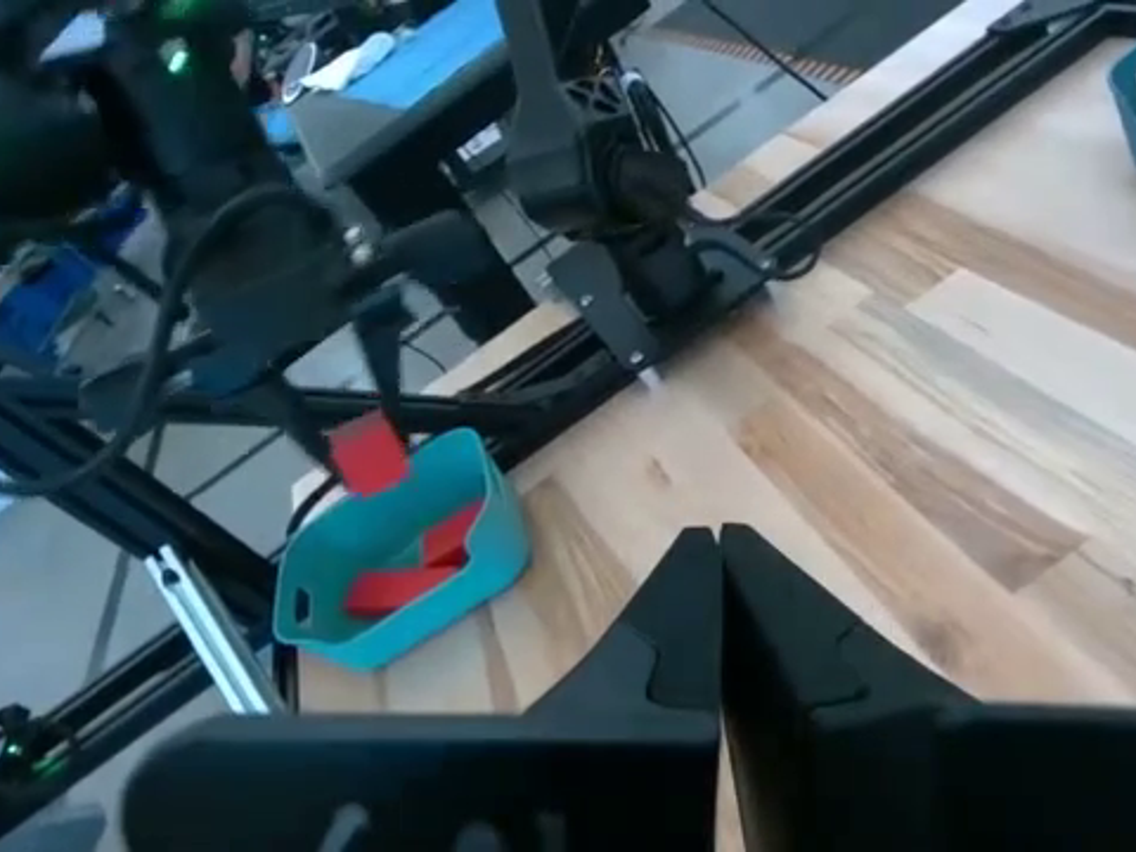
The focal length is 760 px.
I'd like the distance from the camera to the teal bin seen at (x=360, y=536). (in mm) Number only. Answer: 538
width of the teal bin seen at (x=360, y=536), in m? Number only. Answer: 0.165
